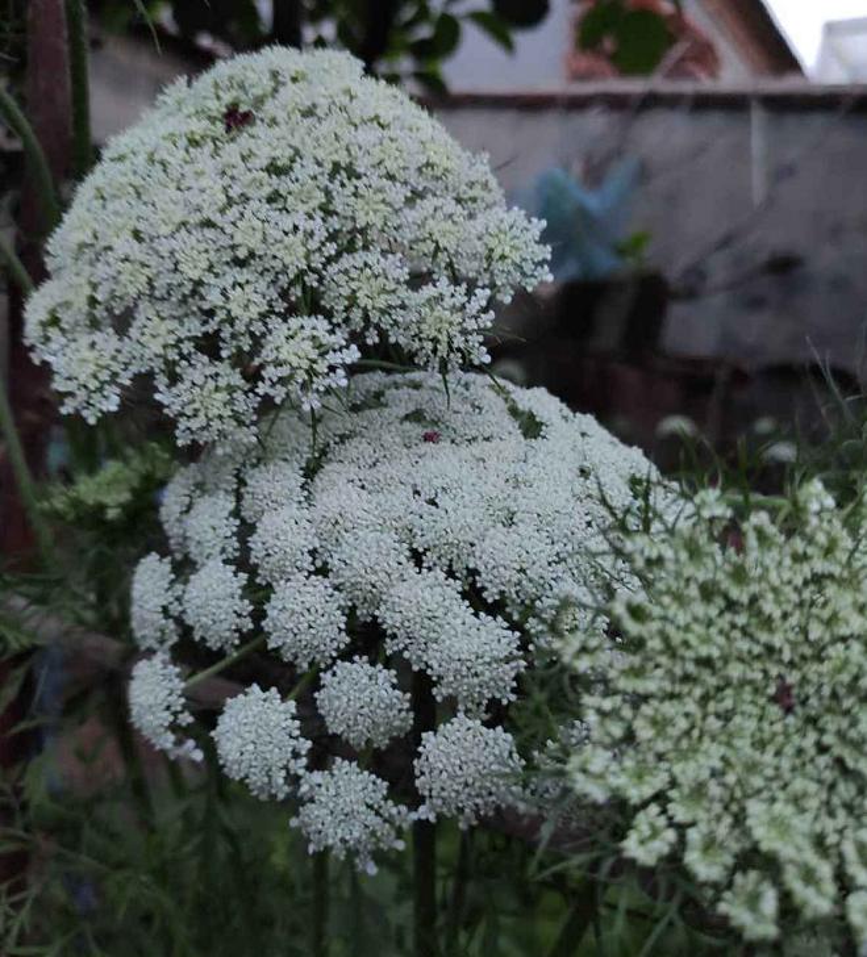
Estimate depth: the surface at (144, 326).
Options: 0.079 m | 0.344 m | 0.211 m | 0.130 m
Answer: 0.344 m
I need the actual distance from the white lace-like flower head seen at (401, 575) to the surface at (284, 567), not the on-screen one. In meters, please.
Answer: 0.023 m.
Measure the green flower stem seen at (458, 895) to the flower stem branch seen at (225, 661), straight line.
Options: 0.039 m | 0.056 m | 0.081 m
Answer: 0.081 m
